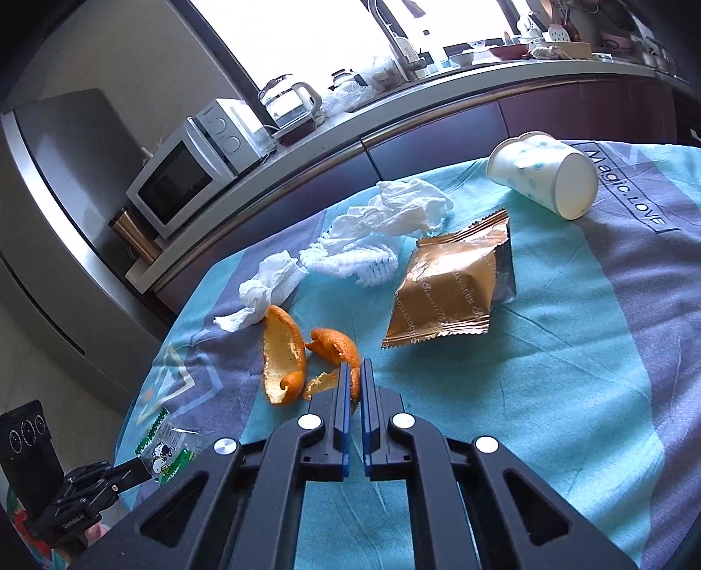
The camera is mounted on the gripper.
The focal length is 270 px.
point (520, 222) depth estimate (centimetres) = 17.3
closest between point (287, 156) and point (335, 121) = point (287, 156)
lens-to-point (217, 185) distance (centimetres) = 65.3
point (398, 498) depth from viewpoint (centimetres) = 10.3
